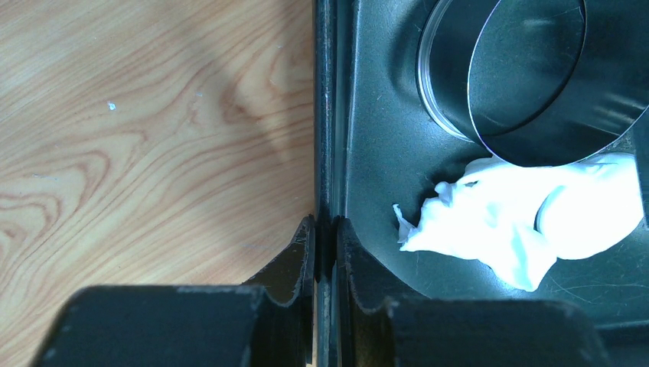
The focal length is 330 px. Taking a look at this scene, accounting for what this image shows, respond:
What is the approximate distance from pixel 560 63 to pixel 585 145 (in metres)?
0.03

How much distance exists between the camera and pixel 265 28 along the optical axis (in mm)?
114

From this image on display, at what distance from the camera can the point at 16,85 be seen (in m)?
0.11

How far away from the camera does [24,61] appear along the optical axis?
109mm

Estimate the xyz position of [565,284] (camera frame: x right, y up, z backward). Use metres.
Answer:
(0.138, -0.057, -0.192)

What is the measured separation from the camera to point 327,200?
0.405ft

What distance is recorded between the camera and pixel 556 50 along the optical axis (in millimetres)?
128

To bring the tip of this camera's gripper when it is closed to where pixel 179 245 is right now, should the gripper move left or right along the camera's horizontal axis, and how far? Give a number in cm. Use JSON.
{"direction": "left", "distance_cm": 6.7}

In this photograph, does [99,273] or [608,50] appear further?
[99,273]

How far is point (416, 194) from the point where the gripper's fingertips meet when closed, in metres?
0.04

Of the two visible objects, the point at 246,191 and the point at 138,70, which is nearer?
the point at 138,70

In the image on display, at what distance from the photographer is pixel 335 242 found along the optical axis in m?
0.11

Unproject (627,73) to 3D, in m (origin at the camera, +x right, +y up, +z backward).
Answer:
(0.110, 0.042, -0.122)

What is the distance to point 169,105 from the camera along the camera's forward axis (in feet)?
0.40

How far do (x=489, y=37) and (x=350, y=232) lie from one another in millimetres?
90

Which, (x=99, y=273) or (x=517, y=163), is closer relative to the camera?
(x=517, y=163)

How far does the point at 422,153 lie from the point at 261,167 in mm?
68

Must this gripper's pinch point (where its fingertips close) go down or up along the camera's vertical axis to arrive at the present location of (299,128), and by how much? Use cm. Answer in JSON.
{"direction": "up", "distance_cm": 4.0}

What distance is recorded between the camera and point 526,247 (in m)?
0.16

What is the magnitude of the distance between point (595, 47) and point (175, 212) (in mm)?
182

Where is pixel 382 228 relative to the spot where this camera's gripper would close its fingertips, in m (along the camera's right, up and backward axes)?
(0.026, -0.003, -0.008)

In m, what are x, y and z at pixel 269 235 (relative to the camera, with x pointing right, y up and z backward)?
(-0.029, -0.023, -0.154)

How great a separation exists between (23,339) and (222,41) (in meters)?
0.18

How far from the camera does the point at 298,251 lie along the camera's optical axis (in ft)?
0.34

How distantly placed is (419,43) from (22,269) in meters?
0.19
